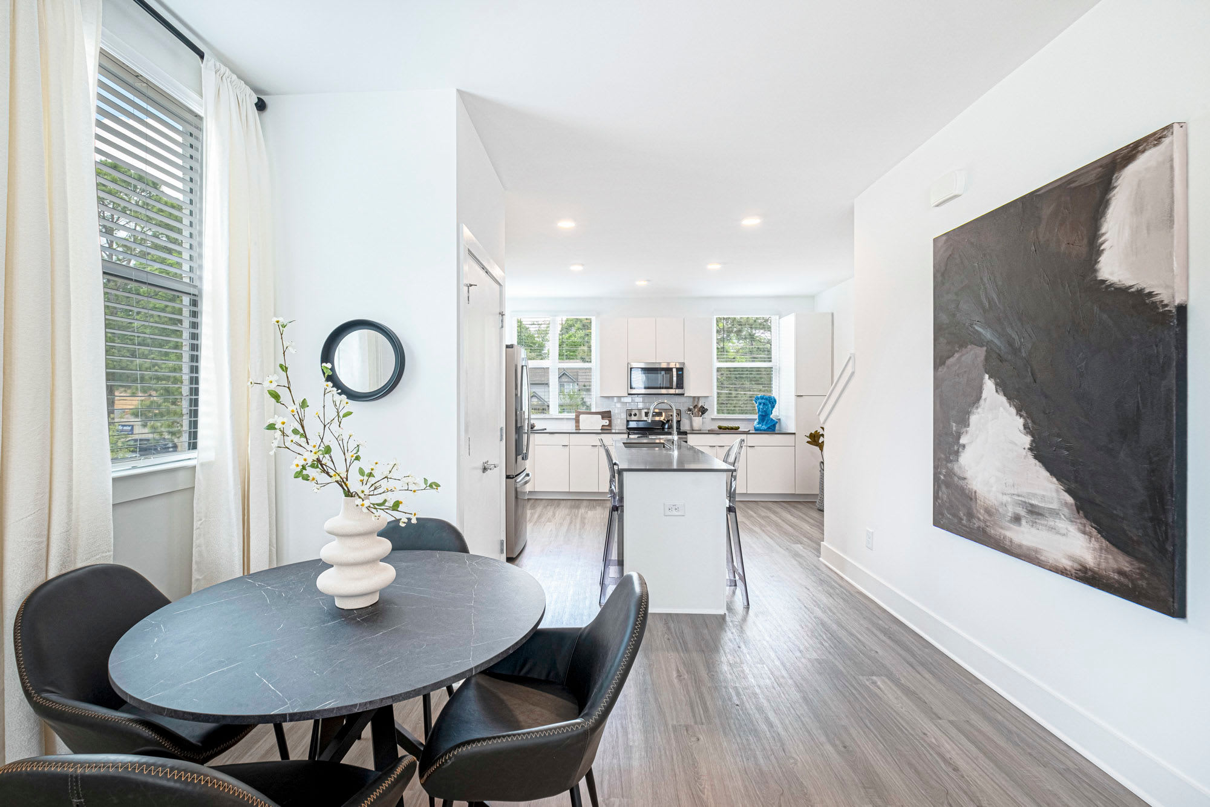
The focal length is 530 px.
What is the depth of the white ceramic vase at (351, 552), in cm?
138.1
